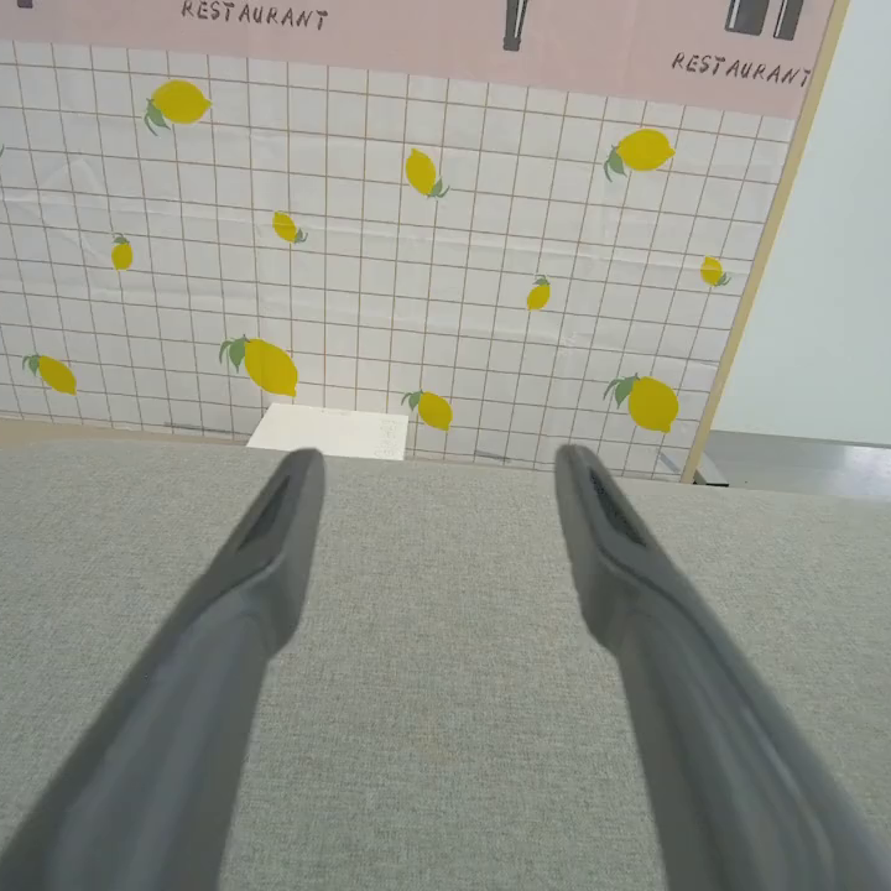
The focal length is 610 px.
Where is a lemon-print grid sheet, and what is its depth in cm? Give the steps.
Position in the image: (376, 280)
Edges: (279, 399), (310, 65)
Span in pixels = sqrt((310 - 279)^2 + (399 - 65)^2) = 335 px
True span: about 46.0 cm
Distance = focal length * true span / span in pixels = 610 * 46.0 / 335 = 83.8 cm
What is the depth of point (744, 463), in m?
1.162
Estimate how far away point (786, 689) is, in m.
0.273
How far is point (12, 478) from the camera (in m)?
0.410
